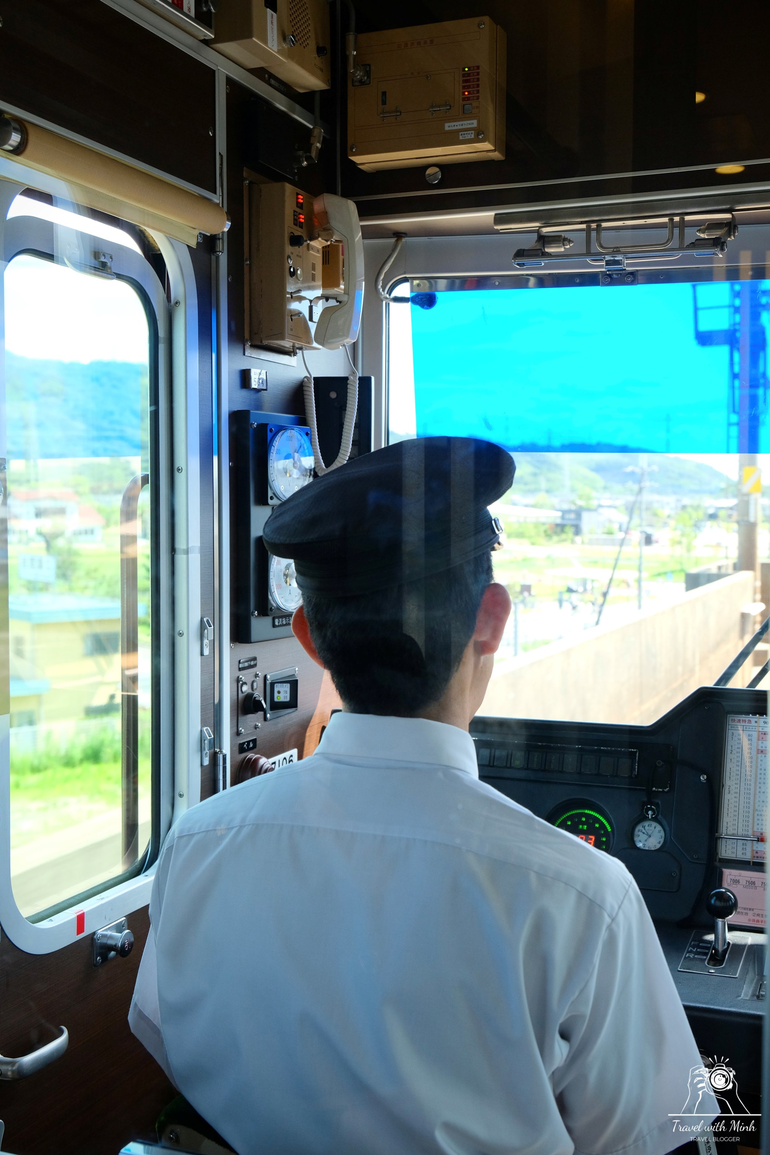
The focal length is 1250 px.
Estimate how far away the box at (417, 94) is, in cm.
184.8
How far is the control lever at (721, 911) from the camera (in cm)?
157.0
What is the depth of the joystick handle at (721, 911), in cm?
157.0
